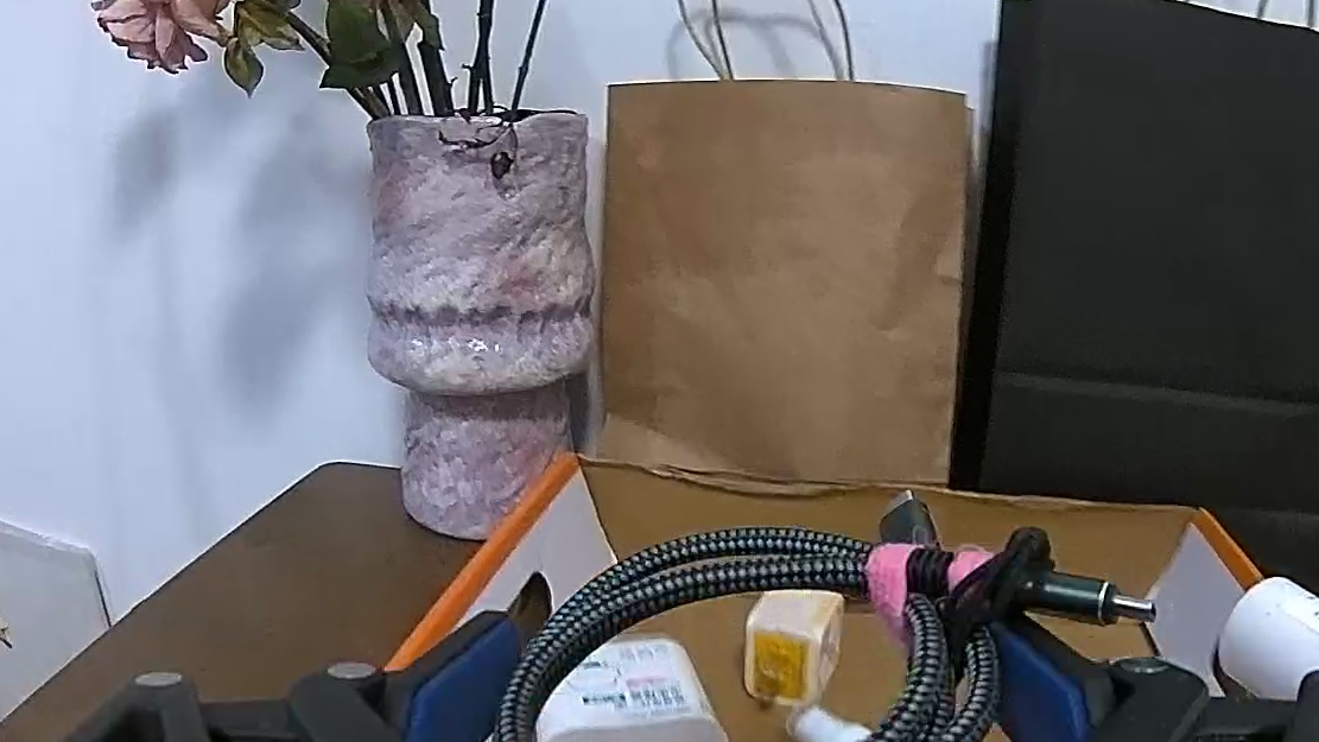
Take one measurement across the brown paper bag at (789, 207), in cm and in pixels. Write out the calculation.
Actual size ≈ 20.3 cm
Edges: (606, 199), (962, 216)
Apparent size = √((962 − 606)² + (216 − 199)²) = 356 px
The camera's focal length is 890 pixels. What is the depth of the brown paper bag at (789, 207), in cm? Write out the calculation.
Distance = focal length × actual size ÷ apparent size = 890 × 20.3 ÷ 356 = 50.8 cm
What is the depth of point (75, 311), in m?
0.616
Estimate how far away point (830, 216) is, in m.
0.466
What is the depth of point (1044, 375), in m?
0.427
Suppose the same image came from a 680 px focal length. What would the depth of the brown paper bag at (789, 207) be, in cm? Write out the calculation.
Distance = focal length × actual size ÷ apparent size = 680 × 20.3 ÷ 356 = 38.8 cm
